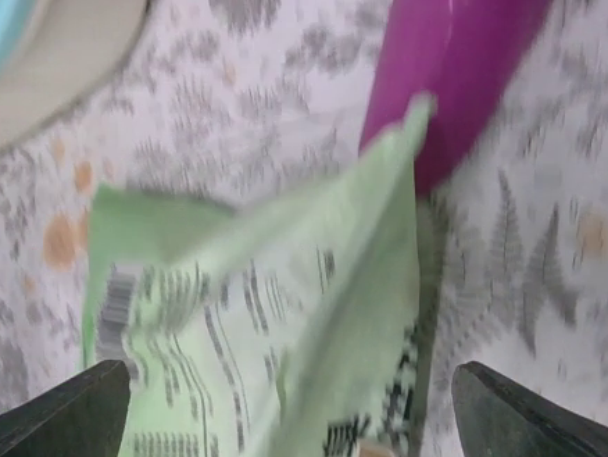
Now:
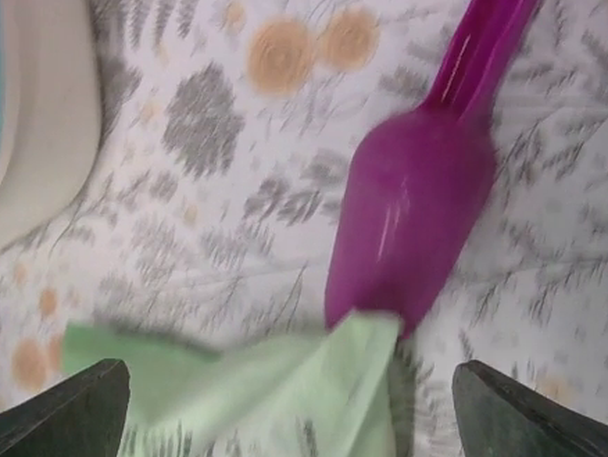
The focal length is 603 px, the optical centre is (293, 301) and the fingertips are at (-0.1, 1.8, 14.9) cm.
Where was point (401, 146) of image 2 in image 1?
out of view
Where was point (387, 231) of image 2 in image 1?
[430, 53]
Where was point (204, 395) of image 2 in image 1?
[224, 237]
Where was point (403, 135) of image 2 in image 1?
out of view
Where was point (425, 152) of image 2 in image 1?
out of view
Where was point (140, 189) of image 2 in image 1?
[182, 53]
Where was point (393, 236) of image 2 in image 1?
[436, 58]
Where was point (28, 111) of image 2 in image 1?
out of view
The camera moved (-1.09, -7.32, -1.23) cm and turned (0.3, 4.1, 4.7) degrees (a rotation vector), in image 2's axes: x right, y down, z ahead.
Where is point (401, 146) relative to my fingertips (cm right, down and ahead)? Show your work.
Same point in image 1: out of view, so can't triangulate
Estimated depth ≈ 24.0 cm
Right of the camera = (x - centre x) * depth / focal length = (401 - 293) * 24.0 / 603 = 4.3 cm
Down from the camera = (y - centre y) * depth / focal length = (146 - 301) * 24.0 / 603 = -6.2 cm
From the fingertips = (right, down, depth) - fingertips = (4.3, -6.2, 24.0) - (-0.1, 1.8, 14.9) = (4.4, -8.0, 9.1) cm
Between the fingers? no
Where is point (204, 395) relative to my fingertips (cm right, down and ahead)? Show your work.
Same point in image 1: (224, 237)
Lens distortion: small
With the camera's turn undone = (224, 237) rotated by (-0.3, -4.1, -4.7) degrees = (175, 247)
Disparity in y = 247 - 395 = -148 px
Pixels from centre = 247 - 301 = -54 px
Depth = (focal length * move down - pixels from centre * move ahead) / disparity = (603 * (-7.32) - (-54) * (-1.23)) / (-148) = (-4413.96 - 66.42) / (-148) = -4480.38 / (-148) = 30.3 cm
Right of the camera = (x - centre x) * depth / focal length = (204 - 293) * 30.3 / 603 = -4.5 cm
Down from the camera = (y - centre y) * depth / focal length = (395 - 301) * 30.3 / 603 = 4.7 cm
From the fingertips = (right, down, depth) - fingertips = (-4.5, 4.7, 30.3) - (-0.1, 1.8, 14.9) = (-4.4, 2.9, 15.4) cm
Between the fingers? no
